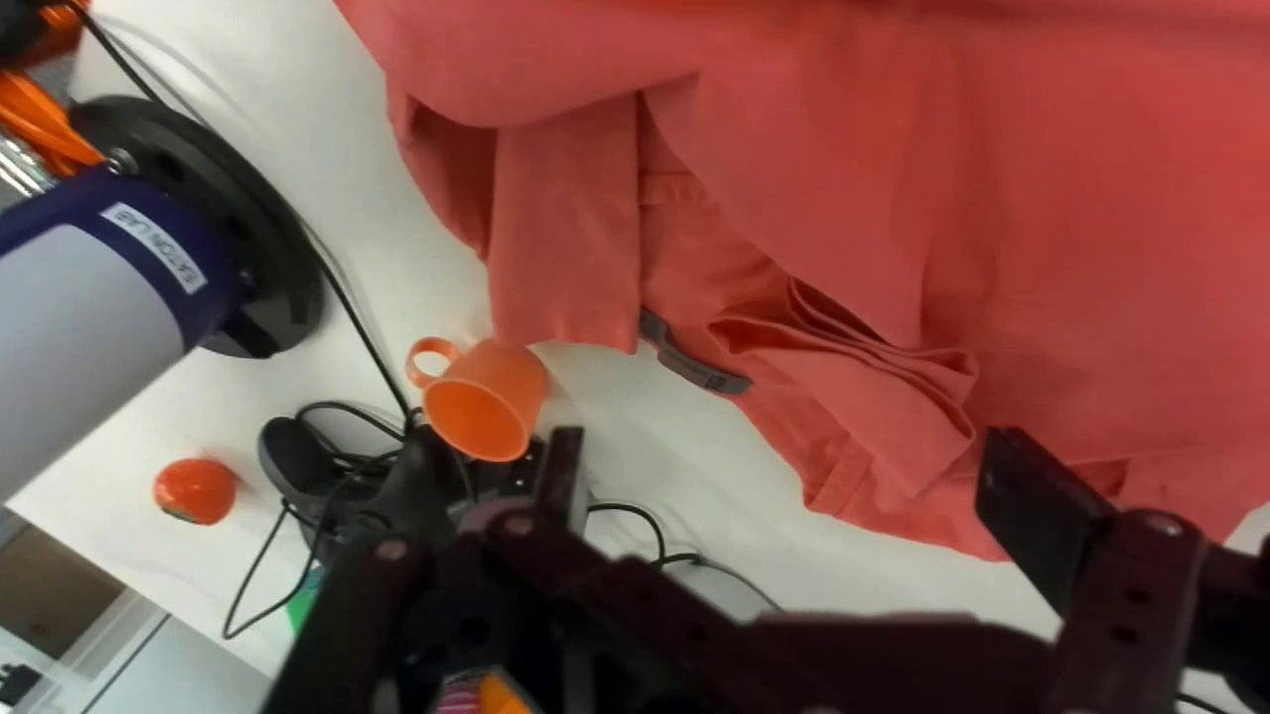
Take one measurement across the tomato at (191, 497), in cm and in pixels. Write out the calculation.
True size ≈ 5.0 cm
Edges: (183, 520), (207, 457)
Apparent size = √((207 - 183)² + (520 - 457)²) = 67 px
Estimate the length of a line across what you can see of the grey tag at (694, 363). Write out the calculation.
True size ≈ 5.4 cm
Edges: (640, 326), (738, 394)
Apparent size = √((738 - 640)² + (394 - 326)²) = 119 px
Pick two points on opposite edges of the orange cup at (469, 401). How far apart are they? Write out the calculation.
True size ≈ 5.7 cm
Edges: (459, 449), (484, 340)
Apparent size = √((484 - 459)² + (449 - 340)²) = 112 px
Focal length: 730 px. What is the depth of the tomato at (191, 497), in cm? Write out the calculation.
Distance = focal length · true size / apparent size = 730 · 5.0 / 67 = 54.5 cm
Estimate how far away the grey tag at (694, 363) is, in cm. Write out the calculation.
Distance = focal length · true size / apparent size = 730 · 5.4 / 119 = 33.1 cm
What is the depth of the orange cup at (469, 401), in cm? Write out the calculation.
Distance = focal length · true size / apparent size = 730 · 5.7 / 112 = 37.2 cm
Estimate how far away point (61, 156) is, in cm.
35.8
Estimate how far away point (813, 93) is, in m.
0.223
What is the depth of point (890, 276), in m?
0.249
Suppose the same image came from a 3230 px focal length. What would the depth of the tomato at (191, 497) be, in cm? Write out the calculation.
Distance = focal length · true size / apparent size = 3230 · 5.0 / 67 = 241.0 cm
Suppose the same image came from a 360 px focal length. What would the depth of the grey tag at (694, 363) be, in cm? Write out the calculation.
Distance = focal length · true size / apparent size = 360 · 5.4 / 119 = 16.3 cm
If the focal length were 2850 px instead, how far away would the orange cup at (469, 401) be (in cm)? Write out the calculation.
Distance = focal length · true size / apparent size = 2850 · 5.7 / 112 = 145.0 cm
